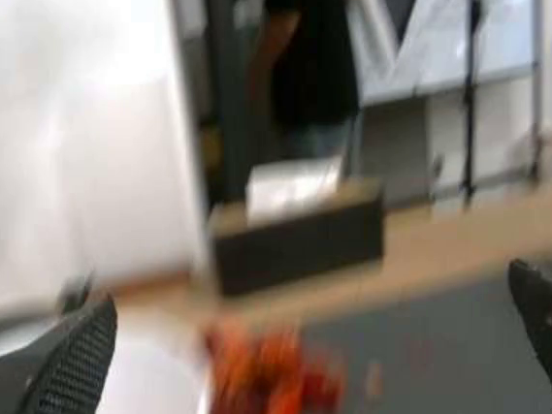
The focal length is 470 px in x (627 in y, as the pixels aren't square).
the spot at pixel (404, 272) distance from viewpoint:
618 mm
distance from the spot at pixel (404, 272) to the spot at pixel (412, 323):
125 mm
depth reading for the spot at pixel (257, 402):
381 mm
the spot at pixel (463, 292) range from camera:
540 mm
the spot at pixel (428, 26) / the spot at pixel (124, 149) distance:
2029 mm
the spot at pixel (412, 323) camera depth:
498 mm
